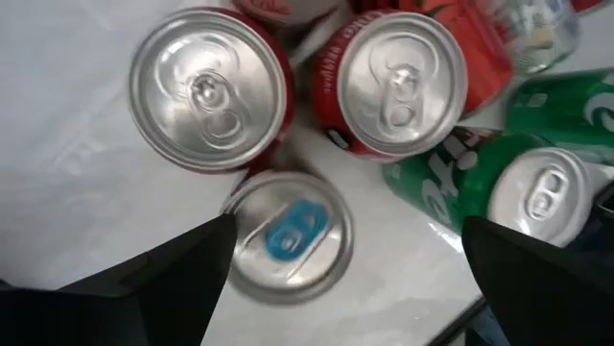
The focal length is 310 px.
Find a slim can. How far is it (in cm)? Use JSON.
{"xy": [493, 176], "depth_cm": 14.6}
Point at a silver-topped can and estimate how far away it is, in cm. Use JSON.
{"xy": [212, 85], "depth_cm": 10.9}
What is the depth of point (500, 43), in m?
0.194
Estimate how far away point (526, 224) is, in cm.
14.6
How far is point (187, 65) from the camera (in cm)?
10.7
